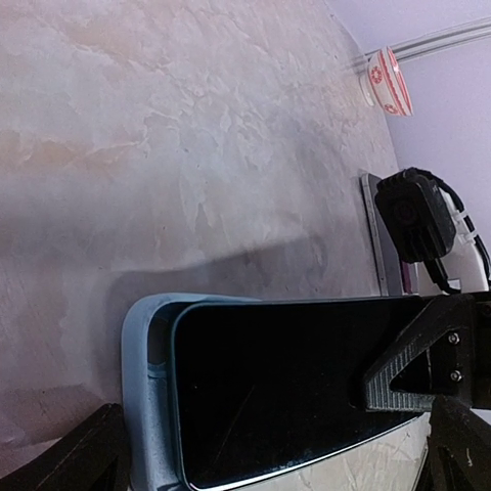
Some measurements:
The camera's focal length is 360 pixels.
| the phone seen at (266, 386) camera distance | 0.125 m. |
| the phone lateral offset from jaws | Left by 0.004 m. |
